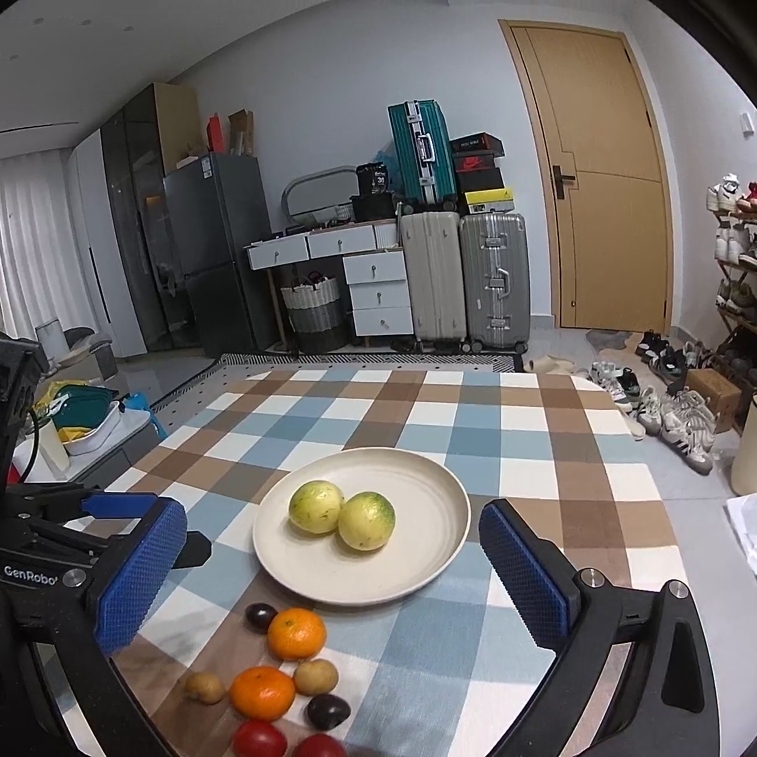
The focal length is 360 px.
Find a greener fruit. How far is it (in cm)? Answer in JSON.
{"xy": [366, 519], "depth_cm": 27.6}
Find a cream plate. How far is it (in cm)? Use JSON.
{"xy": [321, 569], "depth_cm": 28.3}
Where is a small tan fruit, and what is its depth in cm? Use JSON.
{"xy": [317, 676], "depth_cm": 17.7}
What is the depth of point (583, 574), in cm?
6.4
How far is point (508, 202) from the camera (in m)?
1.447
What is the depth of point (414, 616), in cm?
22.9
